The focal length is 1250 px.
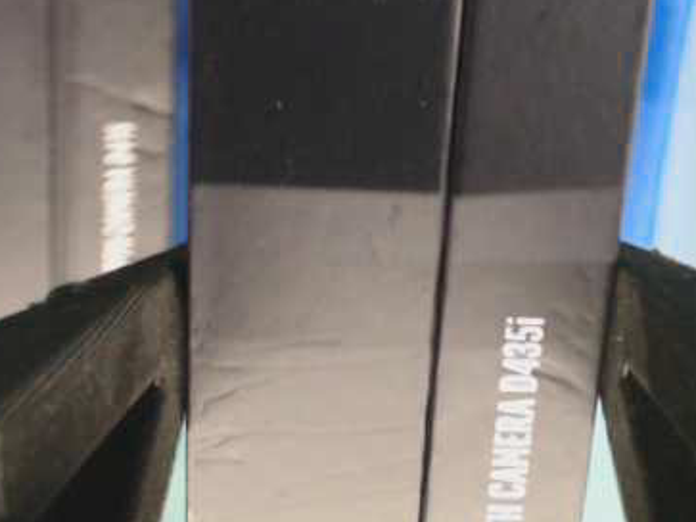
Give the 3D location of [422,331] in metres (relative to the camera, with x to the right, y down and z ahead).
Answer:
(0.009, 0.008, 0.144)

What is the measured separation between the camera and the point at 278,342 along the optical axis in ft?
0.477

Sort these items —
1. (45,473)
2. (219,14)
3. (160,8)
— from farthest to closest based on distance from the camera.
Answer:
(160,8) > (219,14) > (45,473)

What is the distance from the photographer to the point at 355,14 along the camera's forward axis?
0.127 m

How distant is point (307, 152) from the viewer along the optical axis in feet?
0.442

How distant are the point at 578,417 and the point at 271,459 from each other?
0.038 m

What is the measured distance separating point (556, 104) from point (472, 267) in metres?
0.021

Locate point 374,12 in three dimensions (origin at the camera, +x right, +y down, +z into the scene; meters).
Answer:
(0.003, -0.025, 0.127)

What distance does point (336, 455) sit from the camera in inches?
6.02

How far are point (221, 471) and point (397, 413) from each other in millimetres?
23

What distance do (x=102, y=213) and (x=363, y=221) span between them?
123 mm

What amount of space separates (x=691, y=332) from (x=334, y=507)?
59mm

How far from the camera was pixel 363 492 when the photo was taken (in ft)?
0.510

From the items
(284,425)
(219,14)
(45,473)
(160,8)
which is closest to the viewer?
(45,473)

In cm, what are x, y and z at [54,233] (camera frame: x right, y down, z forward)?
(-5.9, -0.6, 25.3)

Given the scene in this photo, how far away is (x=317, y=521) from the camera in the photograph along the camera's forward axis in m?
0.158

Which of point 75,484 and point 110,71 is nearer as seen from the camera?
point 75,484

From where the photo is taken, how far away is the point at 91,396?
11.4 cm

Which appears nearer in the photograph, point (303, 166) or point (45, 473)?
point (45, 473)

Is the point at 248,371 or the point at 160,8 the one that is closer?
the point at 248,371

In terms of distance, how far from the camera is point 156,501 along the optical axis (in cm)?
13.9

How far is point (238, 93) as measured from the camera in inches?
5.17

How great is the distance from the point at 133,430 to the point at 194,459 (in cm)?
2.2
